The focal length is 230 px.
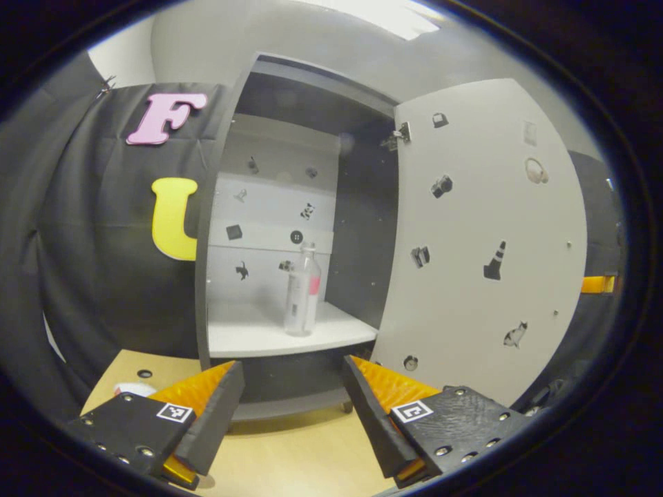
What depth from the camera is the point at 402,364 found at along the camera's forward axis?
379 millimetres

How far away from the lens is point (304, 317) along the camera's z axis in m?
0.411

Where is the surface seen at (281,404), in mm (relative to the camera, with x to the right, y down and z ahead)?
(-98, 421, 389)

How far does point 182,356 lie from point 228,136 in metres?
0.912

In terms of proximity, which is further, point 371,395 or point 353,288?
point 353,288

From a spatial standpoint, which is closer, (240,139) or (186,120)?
(240,139)

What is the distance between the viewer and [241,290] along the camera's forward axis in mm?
574

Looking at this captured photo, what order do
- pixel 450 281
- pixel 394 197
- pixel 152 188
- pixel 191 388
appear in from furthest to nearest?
pixel 152 188 → pixel 394 197 → pixel 450 281 → pixel 191 388

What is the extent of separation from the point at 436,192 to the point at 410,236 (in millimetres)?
111

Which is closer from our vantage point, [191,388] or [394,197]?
[191,388]

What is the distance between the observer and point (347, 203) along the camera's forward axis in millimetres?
647

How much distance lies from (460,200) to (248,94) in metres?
0.539

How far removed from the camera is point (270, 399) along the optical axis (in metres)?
0.403

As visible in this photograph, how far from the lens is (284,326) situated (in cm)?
45.0

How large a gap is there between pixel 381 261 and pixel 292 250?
270 millimetres

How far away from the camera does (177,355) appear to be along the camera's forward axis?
0.603 meters

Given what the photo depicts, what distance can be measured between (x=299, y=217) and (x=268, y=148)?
262mm

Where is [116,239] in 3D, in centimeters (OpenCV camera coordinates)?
(-73.2, -4.2, 48.8)

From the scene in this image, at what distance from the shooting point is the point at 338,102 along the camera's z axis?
0.429m

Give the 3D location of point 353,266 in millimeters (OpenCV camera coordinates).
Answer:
(60, 56, 600)

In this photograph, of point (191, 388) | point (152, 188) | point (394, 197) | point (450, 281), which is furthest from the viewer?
point (152, 188)

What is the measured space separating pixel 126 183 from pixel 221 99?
582mm

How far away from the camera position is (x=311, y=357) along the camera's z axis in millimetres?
646
